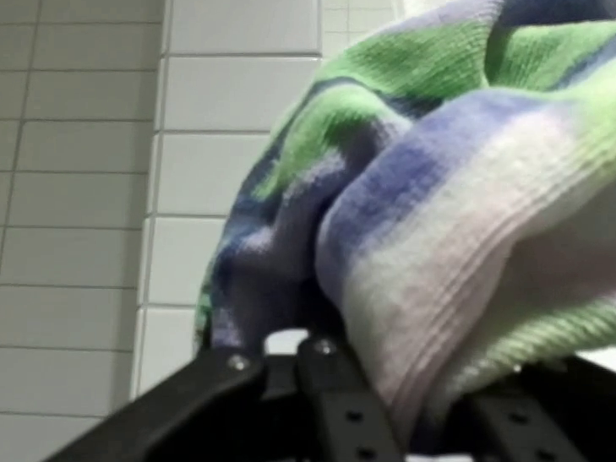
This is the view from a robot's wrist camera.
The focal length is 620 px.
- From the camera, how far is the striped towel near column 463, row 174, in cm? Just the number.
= 10.7
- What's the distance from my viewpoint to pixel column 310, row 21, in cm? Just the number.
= 55.0
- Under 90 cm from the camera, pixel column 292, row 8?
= yes
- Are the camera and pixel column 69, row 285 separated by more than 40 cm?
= yes
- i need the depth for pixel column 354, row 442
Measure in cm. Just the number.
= 9.1
